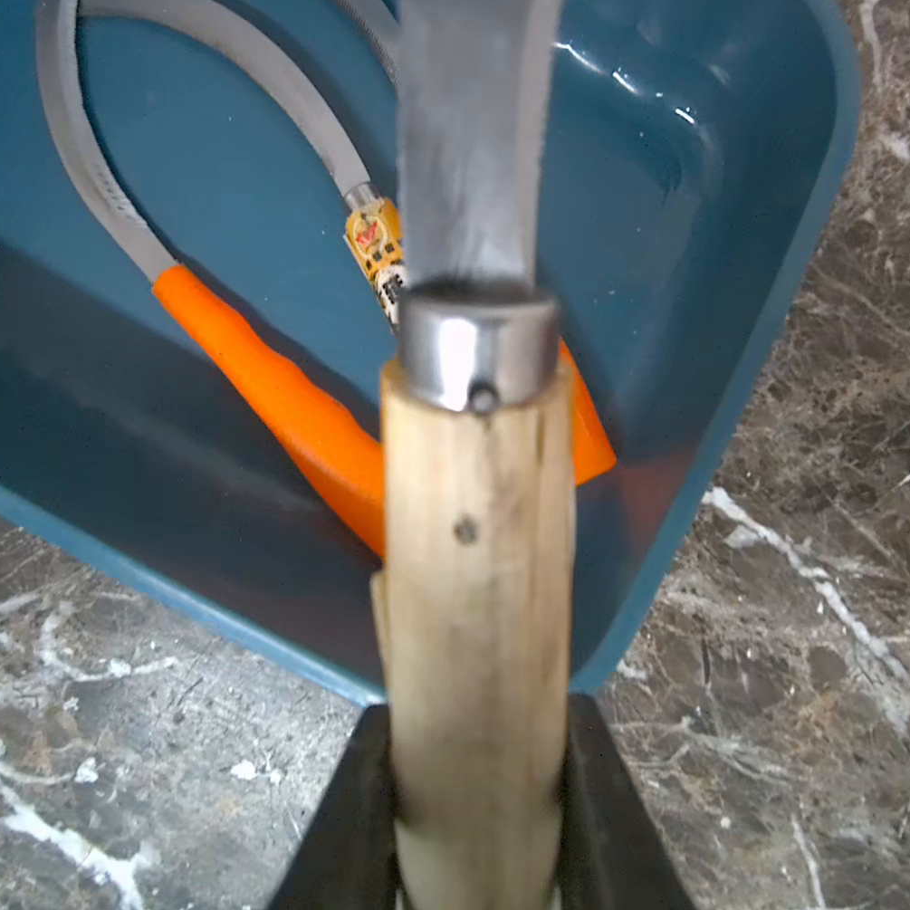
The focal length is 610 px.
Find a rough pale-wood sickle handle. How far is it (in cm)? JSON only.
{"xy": [473, 590], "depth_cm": 6.1}
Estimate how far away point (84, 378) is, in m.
0.239
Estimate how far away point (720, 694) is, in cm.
24.5
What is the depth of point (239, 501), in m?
0.231
